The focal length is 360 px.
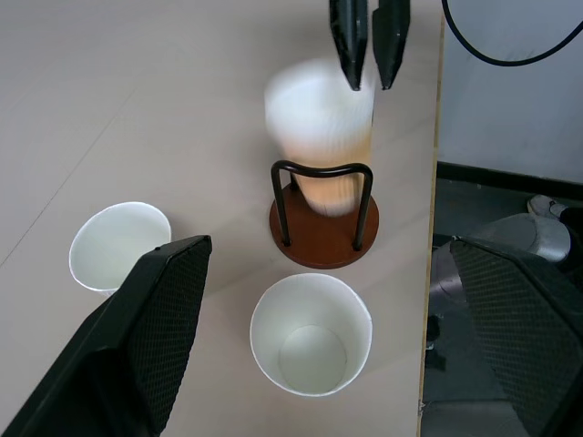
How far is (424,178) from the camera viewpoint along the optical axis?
14.80 inches

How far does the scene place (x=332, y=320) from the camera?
283 mm

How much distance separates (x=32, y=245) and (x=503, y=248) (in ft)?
1.41

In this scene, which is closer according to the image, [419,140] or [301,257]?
[301,257]

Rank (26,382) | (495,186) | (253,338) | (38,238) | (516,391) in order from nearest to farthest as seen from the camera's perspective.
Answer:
1. (516,391)
2. (253,338)
3. (26,382)
4. (38,238)
5. (495,186)

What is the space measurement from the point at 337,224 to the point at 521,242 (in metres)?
0.23

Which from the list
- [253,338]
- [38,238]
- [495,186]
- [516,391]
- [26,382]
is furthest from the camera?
[495,186]

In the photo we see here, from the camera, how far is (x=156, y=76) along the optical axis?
0.51m

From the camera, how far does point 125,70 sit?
523 mm

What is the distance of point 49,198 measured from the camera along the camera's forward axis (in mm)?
402

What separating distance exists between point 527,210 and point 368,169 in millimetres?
1010

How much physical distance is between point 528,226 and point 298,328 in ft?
1.01

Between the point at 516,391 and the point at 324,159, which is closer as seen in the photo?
the point at 516,391

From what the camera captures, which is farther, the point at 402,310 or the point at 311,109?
the point at 402,310

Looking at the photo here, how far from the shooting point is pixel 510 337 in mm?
76

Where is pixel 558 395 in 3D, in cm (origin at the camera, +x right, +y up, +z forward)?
(4.7, -3.1, 6.2)

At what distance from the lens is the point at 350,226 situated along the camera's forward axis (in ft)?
1.13

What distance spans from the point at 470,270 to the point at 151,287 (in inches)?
3.09

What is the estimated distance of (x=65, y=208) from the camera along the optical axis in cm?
39.3

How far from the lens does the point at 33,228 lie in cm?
38.2

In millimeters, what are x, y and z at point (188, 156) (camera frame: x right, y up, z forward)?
(-122, 76, 421)

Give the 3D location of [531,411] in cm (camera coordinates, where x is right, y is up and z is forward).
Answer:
(4.7, -3.8, 6.9)

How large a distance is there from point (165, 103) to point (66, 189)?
0.543 feet
